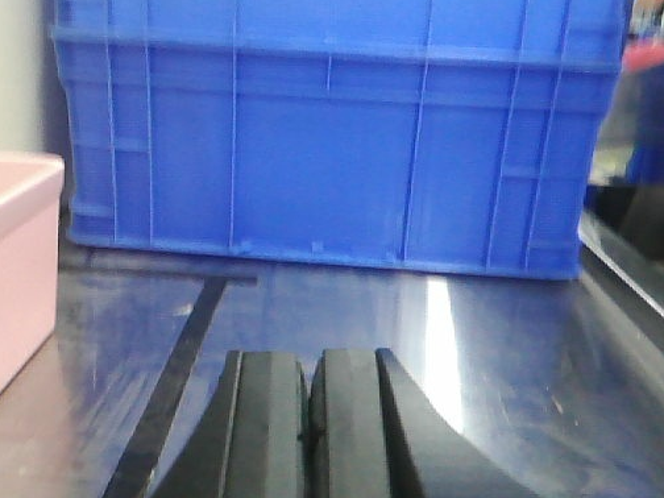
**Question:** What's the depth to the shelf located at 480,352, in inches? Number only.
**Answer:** 16.7

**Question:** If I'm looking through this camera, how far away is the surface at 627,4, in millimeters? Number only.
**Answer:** 470

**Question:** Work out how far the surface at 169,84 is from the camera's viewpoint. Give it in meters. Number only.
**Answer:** 0.490

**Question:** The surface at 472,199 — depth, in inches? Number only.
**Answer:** 20.4

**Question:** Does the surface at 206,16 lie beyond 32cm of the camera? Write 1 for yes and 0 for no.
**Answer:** 1

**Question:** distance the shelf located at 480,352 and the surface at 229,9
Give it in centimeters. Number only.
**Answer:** 30.0

